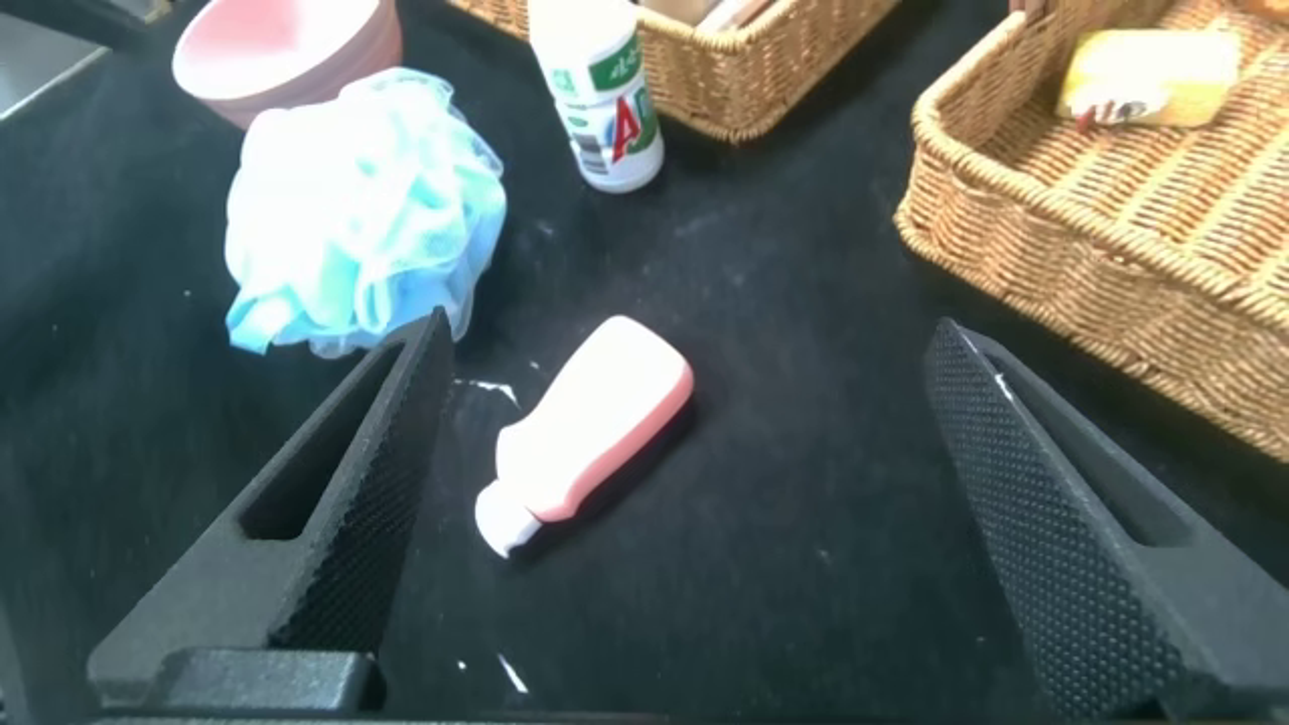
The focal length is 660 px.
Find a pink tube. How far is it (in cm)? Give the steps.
Pixel: (591, 427)
Opposite edges: (479, 528), (664, 343)
Apparent size = sqrt((664 - 479)^2 + (528 - 343)^2) = 262 px
Real size: about 11.5 cm
Distance = focal length * real size / apparent size = 660 * 11.5 / 262 = 29.0 cm
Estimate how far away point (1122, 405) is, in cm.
26.5
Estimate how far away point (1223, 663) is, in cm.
6.4
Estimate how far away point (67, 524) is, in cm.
35.8
